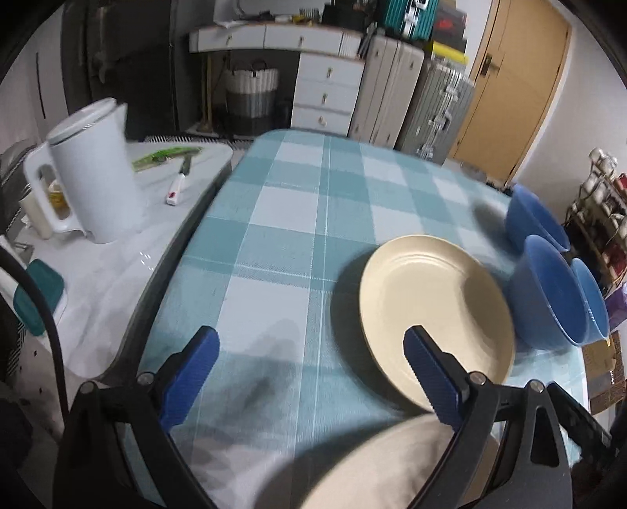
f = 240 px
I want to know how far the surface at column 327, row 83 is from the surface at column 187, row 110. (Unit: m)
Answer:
Close to 0.934 m.
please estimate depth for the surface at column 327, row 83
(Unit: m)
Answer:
Roughly 1.043 m.
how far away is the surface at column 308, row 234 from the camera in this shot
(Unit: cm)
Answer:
Estimated at 26.9 cm.
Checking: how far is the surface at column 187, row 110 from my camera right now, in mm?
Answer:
About 1217 mm from the camera.
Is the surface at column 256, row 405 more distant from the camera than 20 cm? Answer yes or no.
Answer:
No.
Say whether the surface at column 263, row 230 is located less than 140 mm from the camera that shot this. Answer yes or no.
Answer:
No.
